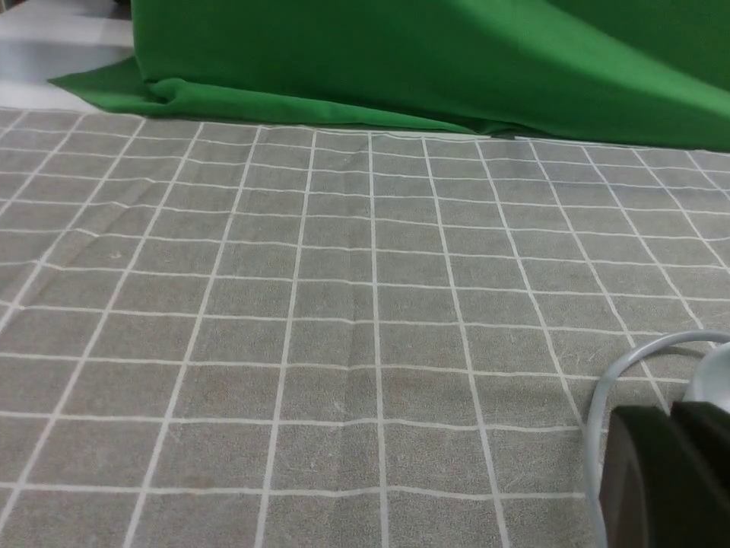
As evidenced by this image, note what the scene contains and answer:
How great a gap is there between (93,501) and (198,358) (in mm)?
91

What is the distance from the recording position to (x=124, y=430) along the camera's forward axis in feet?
1.040

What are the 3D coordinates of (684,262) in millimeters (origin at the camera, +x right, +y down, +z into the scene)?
(218, -8, 457)

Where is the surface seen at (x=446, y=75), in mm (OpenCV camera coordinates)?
(76, -183, 633)

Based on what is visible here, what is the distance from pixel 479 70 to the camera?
62.8 cm

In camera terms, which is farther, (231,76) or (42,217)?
(231,76)

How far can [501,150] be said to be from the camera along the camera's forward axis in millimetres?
600

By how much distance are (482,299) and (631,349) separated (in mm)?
89

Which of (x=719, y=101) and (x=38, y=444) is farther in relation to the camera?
(x=719, y=101)

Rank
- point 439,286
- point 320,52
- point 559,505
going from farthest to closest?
point 320,52
point 439,286
point 559,505

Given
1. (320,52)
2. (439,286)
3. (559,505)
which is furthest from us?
(320,52)

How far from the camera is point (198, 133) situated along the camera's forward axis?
595mm

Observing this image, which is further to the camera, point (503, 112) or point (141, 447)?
point (503, 112)

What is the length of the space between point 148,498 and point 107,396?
0.067 meters

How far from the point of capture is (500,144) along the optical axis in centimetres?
60.9

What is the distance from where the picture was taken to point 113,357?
0.357m

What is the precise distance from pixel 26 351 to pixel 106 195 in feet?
0.555

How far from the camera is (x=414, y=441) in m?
0.316

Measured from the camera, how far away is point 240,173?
1.758ft

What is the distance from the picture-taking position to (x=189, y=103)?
634 millimetres

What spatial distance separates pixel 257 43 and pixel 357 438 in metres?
0.429

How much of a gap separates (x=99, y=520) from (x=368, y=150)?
1.262 ft

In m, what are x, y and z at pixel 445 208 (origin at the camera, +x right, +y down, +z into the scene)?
(0.060, -0.048, 0.505)
